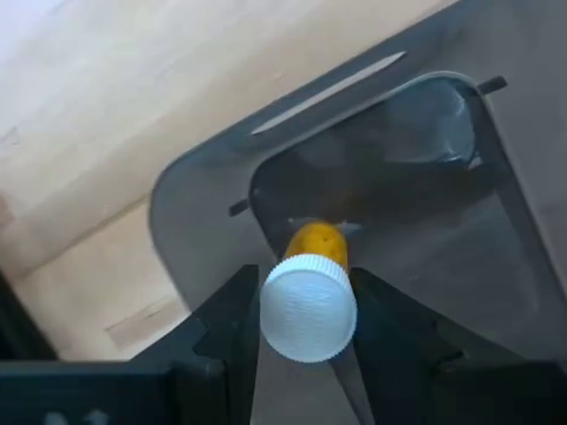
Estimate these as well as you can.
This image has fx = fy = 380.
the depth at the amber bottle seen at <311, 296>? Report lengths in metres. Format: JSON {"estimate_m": 0.097}
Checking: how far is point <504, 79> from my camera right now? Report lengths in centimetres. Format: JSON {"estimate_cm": 17.2}
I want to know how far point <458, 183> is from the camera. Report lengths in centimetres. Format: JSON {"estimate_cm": 18.4}
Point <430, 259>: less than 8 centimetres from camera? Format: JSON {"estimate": false}
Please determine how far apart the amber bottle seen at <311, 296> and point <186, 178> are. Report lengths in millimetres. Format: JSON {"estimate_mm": 135}
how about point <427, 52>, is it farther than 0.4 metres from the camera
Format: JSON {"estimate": false}
